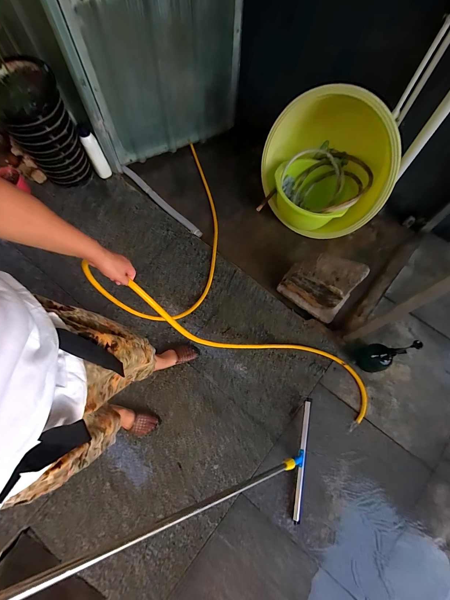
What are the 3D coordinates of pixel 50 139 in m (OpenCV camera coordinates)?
(-0.832, -0.755, 1.346)

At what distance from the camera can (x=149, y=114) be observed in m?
1.482

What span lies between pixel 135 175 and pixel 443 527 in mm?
2267

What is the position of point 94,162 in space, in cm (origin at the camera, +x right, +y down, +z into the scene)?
(-71.9, -75.1, 155.6)

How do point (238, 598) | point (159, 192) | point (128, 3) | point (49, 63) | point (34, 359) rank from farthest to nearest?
point (159, 192) → point (49, 63) → point (128, 3) → point (238, 598) → point (34, 359)

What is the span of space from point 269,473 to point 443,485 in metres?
0.798

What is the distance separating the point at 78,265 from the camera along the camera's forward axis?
145.1cm

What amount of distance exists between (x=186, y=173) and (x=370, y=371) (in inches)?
58.07

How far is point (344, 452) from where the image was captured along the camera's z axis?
1.131 metres

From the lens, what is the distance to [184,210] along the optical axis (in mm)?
1649

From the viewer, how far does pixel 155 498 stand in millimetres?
1063

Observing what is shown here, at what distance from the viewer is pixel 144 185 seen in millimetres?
1643

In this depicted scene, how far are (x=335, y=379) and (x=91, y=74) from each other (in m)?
1.725

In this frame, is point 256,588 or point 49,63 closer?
point 256,588

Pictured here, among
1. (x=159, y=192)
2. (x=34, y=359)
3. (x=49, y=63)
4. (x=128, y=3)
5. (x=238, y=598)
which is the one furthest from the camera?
(x=159, y=192)

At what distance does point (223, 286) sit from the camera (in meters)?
1.423

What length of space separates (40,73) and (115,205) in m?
0.594

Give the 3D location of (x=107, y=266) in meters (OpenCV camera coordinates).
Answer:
(-0.256, -0.070, 0.597)

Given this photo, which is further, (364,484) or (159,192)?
(159,192)

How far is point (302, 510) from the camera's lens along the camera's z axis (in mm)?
1054

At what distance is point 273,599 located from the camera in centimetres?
93.6

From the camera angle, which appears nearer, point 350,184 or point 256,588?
point 256,588

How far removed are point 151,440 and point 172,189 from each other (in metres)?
1.363
